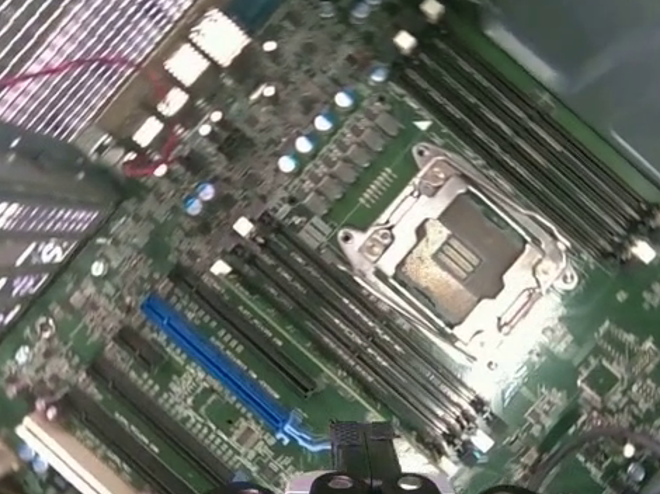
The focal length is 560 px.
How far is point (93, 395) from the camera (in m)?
0.275
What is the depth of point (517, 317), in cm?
26.7
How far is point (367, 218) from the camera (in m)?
0.272
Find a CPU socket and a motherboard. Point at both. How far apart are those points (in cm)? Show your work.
CPU socket: pixel (464, 258), depth ~ 26.9 cm
Motherboard: pixel (379, 230), depth ~ 26.9 cm
Offset in the image plane ~ 4.3 cm
Depth offset = 26.9 - 26.9 = 0.0 cm
Straight-line distance = sqrt(offset in the image plane**2 + depth offset**2) = sqrt(4.3**2 + 0.0**2) = 4.3 cm
